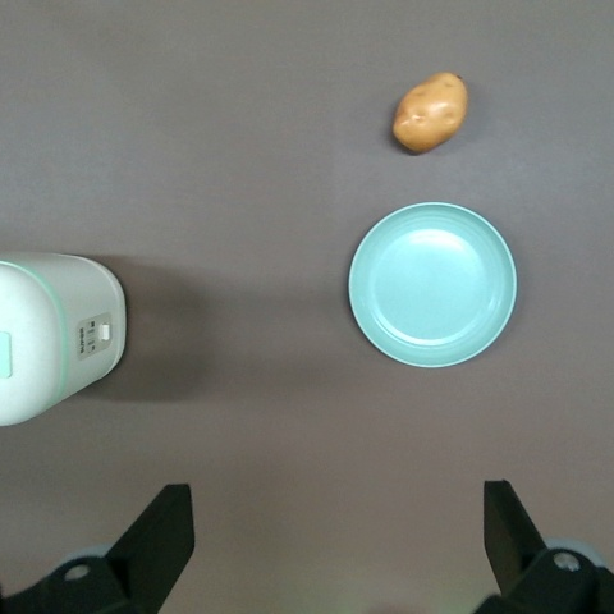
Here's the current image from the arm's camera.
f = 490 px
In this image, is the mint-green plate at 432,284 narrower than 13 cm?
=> No
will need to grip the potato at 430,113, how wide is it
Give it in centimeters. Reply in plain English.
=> Somewhere near 9.3 cm.
